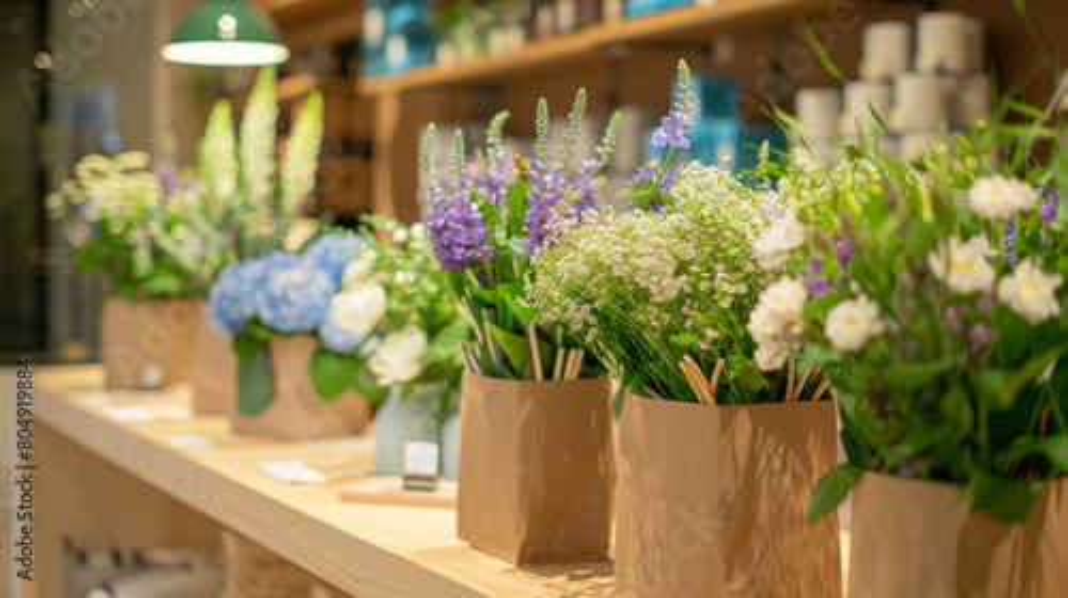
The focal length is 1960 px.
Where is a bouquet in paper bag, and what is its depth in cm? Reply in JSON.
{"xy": [511, 240], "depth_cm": 189.8}
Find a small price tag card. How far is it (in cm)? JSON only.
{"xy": [293, 473], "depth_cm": 233.6}
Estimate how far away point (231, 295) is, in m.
2.605
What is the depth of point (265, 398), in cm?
263.6
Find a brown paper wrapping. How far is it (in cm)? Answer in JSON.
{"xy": [535, 468], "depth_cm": 188.5}
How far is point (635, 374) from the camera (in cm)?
170.6
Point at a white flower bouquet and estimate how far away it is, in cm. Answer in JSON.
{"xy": [673, 278], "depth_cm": 163.4}
